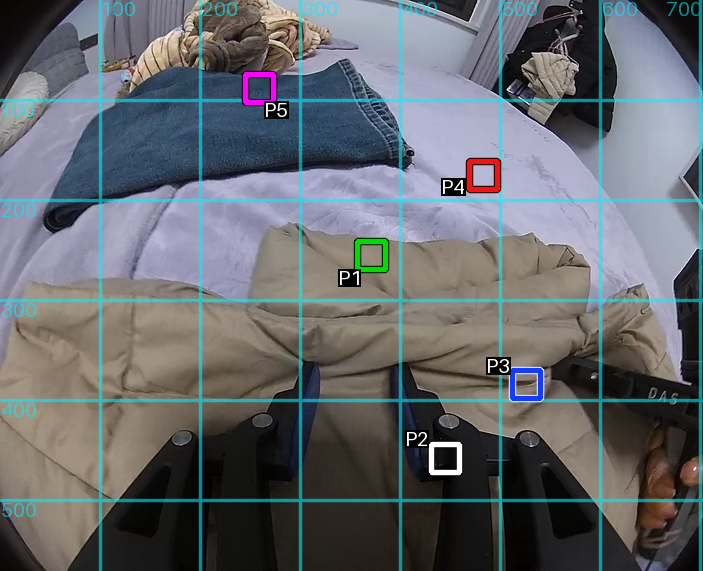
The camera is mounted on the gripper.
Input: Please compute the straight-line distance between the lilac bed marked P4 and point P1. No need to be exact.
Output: Approx. 0.27 m
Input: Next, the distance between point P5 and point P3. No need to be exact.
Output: Approx. 0.42 m
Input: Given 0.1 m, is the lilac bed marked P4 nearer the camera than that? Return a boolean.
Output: False
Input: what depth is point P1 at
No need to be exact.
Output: Approx. 0.16 m
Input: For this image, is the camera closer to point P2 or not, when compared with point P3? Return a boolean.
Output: True
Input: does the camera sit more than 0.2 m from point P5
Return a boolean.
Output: True
